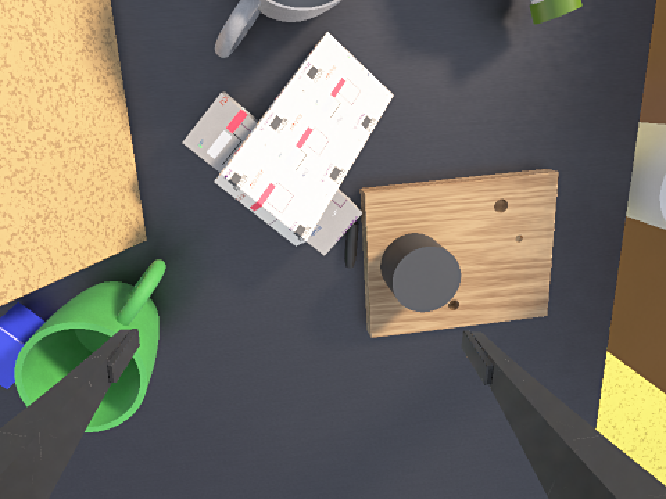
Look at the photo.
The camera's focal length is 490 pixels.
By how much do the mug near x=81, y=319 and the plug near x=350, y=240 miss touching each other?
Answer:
roughly 142 mm
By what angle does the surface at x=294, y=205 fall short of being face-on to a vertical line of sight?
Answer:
roughly 36 degrees
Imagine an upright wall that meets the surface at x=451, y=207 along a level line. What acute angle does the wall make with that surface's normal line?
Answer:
roughly 0 degrees
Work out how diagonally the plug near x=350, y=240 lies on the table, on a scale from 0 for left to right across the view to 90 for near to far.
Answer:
roughly 86 degrees
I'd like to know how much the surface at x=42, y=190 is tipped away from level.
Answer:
roughly 63 degrees
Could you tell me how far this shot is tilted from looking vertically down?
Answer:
roughly 20 degrees
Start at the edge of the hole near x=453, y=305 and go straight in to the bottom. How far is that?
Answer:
roughly 11 mm
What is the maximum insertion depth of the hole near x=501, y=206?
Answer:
roughly 8 mm
